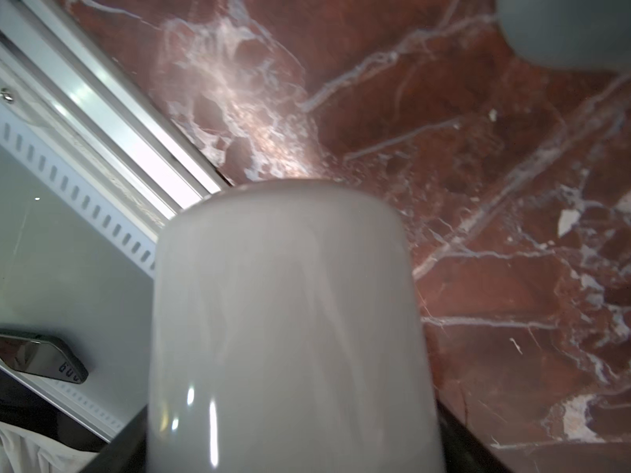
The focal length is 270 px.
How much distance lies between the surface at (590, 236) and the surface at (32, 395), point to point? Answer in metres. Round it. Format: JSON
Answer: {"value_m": 0.92}
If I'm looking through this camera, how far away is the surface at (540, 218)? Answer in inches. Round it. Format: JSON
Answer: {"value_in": 7}
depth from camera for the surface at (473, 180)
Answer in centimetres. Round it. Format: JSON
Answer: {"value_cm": 17}
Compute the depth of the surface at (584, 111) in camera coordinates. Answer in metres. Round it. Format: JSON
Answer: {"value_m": 0.15}
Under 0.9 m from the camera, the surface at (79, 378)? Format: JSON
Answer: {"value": true}
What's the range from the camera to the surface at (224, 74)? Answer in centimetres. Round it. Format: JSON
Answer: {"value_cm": 16}
